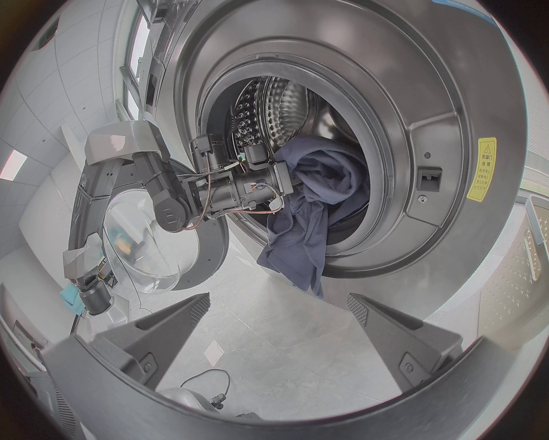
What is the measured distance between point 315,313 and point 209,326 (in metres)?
0.487

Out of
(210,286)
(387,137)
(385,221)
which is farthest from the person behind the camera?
(210,286)

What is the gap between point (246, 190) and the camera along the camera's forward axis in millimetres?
210

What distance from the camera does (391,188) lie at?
117 mm

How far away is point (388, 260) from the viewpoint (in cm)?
17.8

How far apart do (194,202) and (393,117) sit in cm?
24.6

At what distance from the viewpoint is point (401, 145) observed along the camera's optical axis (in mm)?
89

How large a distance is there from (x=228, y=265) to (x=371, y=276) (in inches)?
31.22

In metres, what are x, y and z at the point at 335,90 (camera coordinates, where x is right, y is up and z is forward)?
(0.047, 0.101, 0.088)

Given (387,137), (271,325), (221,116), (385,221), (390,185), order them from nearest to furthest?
(387,137) → (390,185) → (385,221) → (221,116) → (271,325)

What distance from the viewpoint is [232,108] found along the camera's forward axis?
22.1cm

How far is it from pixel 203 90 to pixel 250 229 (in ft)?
1.091

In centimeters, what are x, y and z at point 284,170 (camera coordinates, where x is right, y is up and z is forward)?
(1.4, 7.0, 20.8)

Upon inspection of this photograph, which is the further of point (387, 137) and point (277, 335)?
point (277, 335)

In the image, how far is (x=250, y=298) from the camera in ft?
2.002

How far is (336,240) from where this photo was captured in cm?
23.8

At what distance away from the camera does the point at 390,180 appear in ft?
0.371

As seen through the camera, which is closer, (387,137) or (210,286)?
(387,137)

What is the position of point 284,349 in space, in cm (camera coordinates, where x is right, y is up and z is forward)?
(3.1, -43.2, 39.3)

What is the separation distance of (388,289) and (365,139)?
0.255 m

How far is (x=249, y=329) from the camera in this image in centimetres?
49.2

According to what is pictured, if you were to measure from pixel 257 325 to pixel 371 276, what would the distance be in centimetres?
47.9

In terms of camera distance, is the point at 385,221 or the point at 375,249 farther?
the point at 375,249
